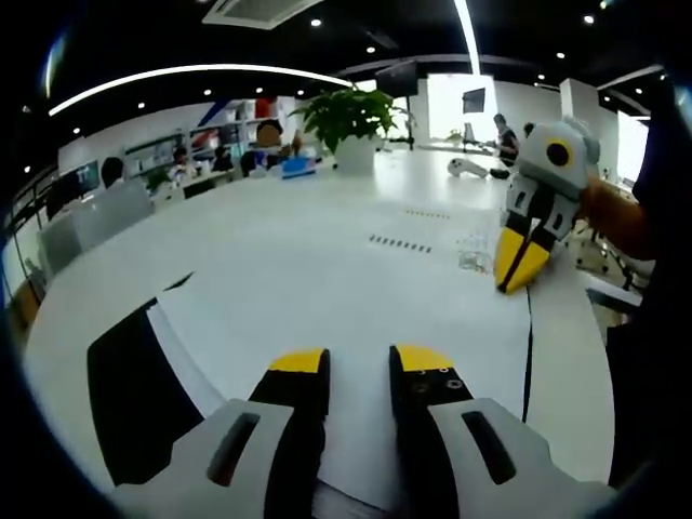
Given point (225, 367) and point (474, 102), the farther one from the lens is point (474, 102).
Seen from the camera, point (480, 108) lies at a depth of 209.1 cm.
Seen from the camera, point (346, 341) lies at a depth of 13.3 cm.
